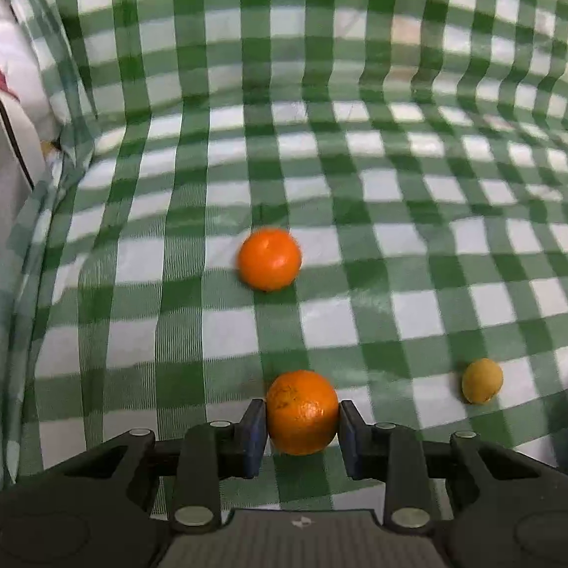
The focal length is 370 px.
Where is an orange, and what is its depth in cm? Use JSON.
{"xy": [302, 411], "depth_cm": 13.8}
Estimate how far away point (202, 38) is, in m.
0.27
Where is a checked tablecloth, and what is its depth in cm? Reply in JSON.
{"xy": [412, 187], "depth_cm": 29.0}
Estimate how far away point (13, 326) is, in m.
0.19
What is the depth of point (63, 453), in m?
0.17
